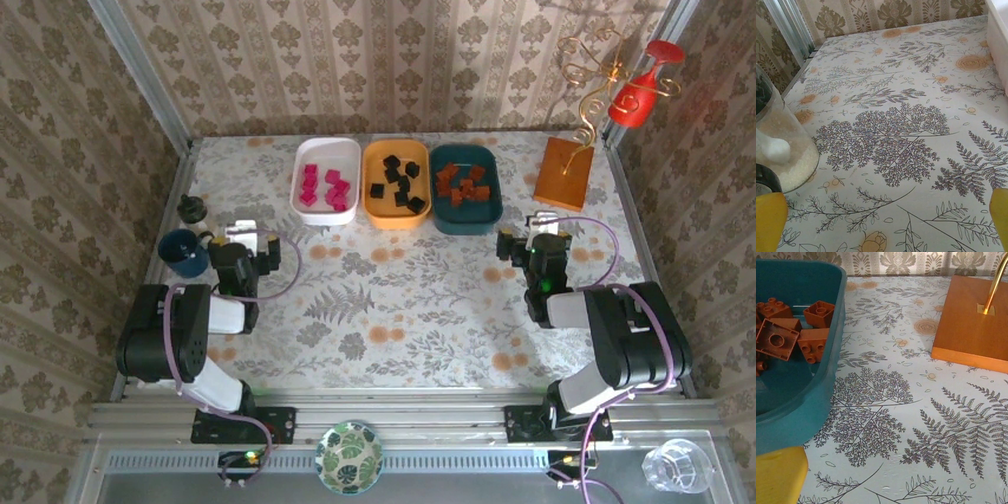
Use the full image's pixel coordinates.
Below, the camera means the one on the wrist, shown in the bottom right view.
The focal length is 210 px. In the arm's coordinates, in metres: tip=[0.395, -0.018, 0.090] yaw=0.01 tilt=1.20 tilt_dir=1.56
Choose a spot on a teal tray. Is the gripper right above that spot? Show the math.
Teal tray: at (794, 415)
Where the gripper would land: (905, 498)
Gap right in the picture ≈ -0.072 m
Gap up in the picture ≈ 0.036 m
Picture right, in the arm's axes = (cos(yaw), sin(yaw)) = (cos(0.01), sin(0.01)) = (1.000, 0.010)
Picture up, in the arm's axes = (-sin(yaw), cos(yaw)) = (-0.010, 1.000)
Move = gap right × picture right + gap up × picture up = -0.072 × (1.000, 0.010) + 0.036 × (-0.010, 1.000) = (-0.072, 0.035) m
New position = tip + move = (0.395, -0.018) + (-0.072, 0.035) = (0.323, 0.017) m
Length of the move = √((-0.072)² + 0.035²) = 0.080 m
Lined up (within 0.02 m)? 0.080 ≥ 0.02, so no
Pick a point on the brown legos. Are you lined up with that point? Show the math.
Brown legos: at (781, 336)
Where the gripper would land: (905, 498)
Gap right in the picture ≈ -0.122 m
Gap up in the picture ≈ 0.132 m
Picture right, in the arm's axes = (cos(yaw), sin(yaw)) = (cos(0.01), sin(0.01)) = (1.000, 0.010)
Picture up, in the arm's axes = (-sin(yaw), cos(yaw)) = (-0.010, 1.000)
Move = gap right × picture right + gap up × picture up = -0.122 × (1.000, 0.010) + 0.132 × (-0.010, 1.000) = (-0.123, 0.131) m
New position = tip + move = (0.395, -0.018) + (-0.123, 0.131) = (0.272, 0.113) m
Length of the move = √((-0.123)² + 0.131²) = 0.180 m
Lined up (within 0.02 m)? 0.180 ≥ 0.02, so no
